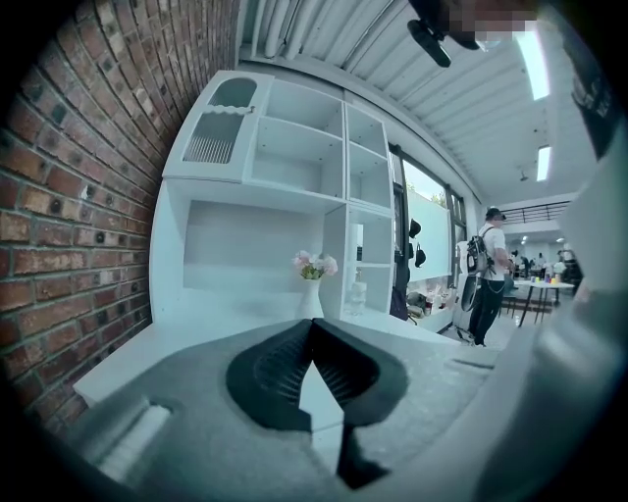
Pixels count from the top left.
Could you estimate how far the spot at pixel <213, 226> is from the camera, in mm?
667 mm.
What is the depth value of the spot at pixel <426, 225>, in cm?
191.0 cm.
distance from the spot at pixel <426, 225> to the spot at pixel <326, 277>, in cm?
208.7 cm.
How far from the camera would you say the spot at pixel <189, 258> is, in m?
0.623 m.
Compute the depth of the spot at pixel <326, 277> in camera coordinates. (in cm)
71.3 cm.
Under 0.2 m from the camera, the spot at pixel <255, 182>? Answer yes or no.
No.
